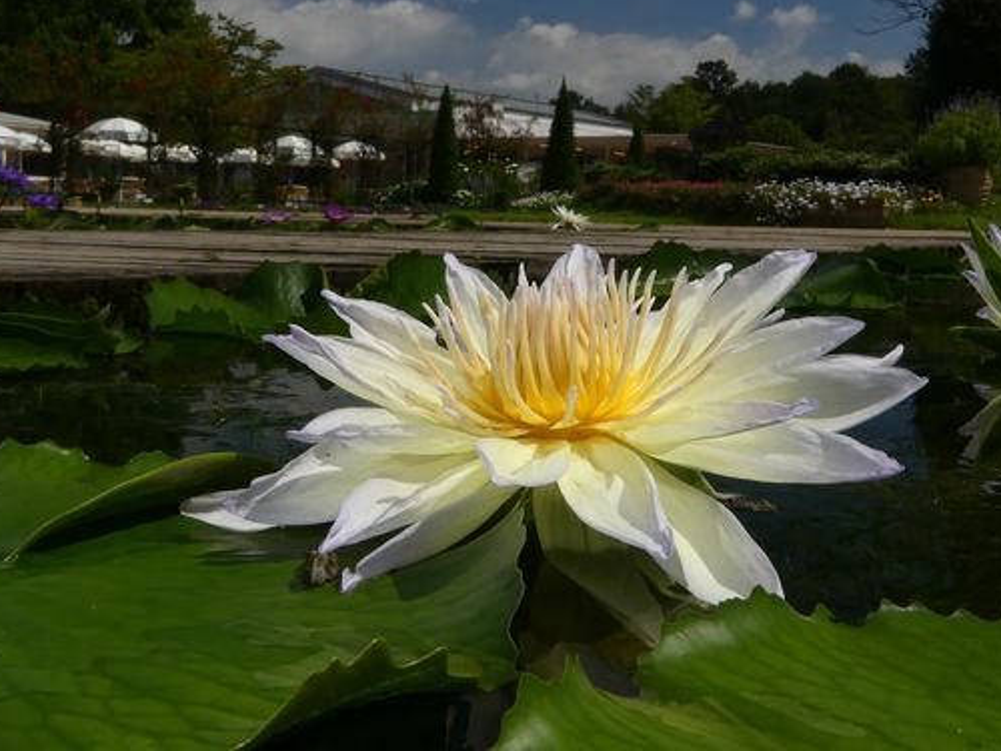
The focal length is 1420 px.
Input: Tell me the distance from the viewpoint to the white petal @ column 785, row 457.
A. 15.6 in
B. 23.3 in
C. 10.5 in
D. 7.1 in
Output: C
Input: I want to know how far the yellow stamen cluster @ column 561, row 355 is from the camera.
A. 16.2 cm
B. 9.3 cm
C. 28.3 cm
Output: C
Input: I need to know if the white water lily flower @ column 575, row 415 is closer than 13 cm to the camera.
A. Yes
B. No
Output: B
